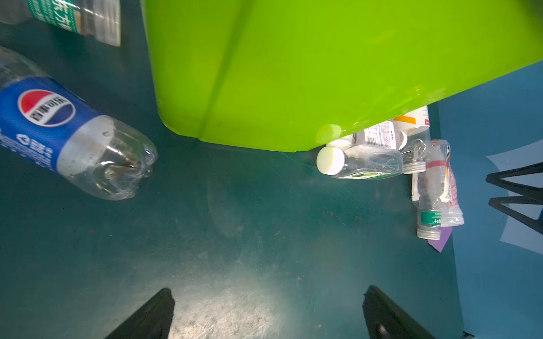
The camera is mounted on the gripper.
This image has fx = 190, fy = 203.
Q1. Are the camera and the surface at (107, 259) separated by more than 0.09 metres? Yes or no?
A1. Yes.

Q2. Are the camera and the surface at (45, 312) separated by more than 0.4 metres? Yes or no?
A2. No.

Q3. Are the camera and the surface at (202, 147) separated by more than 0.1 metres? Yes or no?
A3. Yes.

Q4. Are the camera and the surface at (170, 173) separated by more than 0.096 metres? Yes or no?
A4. Yes.

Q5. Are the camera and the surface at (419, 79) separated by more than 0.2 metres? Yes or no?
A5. No.

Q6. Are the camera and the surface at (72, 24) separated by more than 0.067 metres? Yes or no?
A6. Yes.

